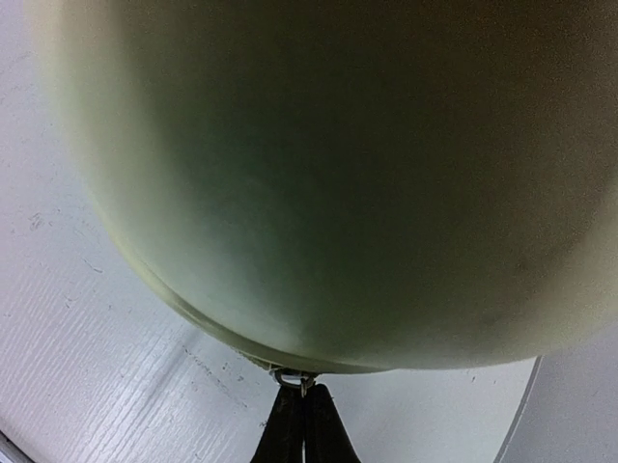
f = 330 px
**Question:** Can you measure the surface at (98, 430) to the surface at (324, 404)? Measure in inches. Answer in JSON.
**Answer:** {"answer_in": 7.1}

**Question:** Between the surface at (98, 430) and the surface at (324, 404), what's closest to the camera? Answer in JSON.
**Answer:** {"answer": "surface at (324, 404)"}

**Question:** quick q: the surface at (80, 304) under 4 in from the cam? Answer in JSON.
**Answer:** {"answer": false}

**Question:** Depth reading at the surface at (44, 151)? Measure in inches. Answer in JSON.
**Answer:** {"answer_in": 7.6}

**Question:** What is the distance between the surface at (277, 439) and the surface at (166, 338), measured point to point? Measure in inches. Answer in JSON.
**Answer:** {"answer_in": 5.9}

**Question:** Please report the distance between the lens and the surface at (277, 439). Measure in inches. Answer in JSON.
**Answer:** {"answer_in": 2.6}

